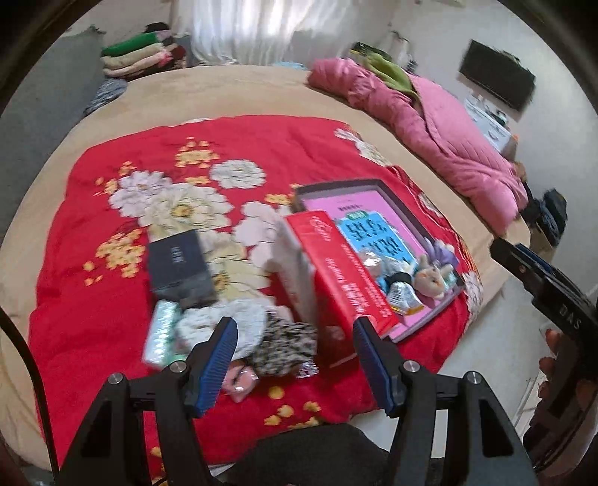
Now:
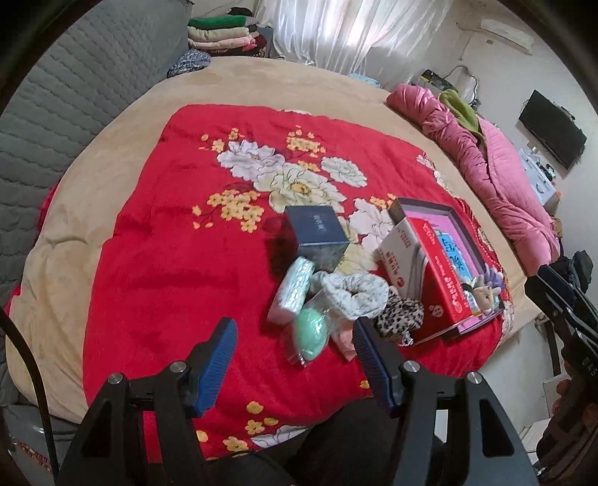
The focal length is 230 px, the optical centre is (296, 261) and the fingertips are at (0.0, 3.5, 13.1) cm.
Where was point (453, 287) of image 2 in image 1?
[358, 295]
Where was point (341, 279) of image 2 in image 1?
[207, 315]
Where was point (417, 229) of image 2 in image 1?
[301, 228]
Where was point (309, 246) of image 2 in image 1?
[165, 286]
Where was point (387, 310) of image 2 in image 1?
[265, 343]
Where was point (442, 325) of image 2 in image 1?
[346, 349]
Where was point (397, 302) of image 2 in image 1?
[279, 330]
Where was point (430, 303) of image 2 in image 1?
[326, 324]
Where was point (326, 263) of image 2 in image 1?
[199, 296]
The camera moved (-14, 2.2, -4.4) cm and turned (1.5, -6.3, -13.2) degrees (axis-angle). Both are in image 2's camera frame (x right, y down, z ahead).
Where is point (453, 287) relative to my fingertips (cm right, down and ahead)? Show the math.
Match in image 1: (358, 295)
Lens distortion: too large to triangulate
Depth ≈ 26.9 cm
Right of the camera ≈ 22.1 cm
Down from the camera ≈ 3.7 cm
Offset = (right, down, depth) - fingertips = (22.1, 3.7, 26.9) - (0.0, 3.5, 13.1) = (22.1, 0.2, 13.8) cm
Would the fingertips close on that exact spot? no
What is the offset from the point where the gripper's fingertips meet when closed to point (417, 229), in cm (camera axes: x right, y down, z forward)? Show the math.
Match in image 1: (301, 228)
Lens distortion: too large to triangulate
Depth ≈ 31.0 cm
Right of the camera ≈ 18.1 cm
Down from the camera ≈ -4.8 cm
Offset = (right, down, depth) - fingertips = (18.1, -4.8, 31.0) - (0.0, 3.5, 13.1) = (18.1, -8.3, 17.9) cm
Would the fingertips close on that exact spot? no
